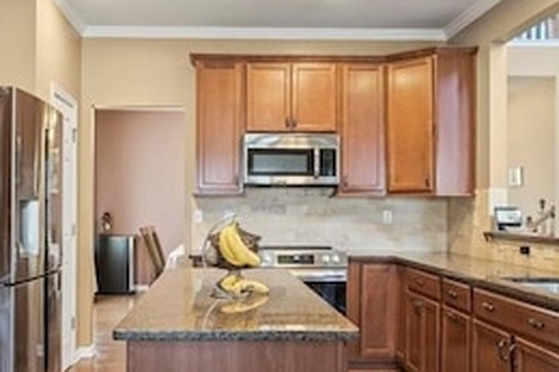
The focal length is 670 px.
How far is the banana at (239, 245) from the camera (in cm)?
242.0
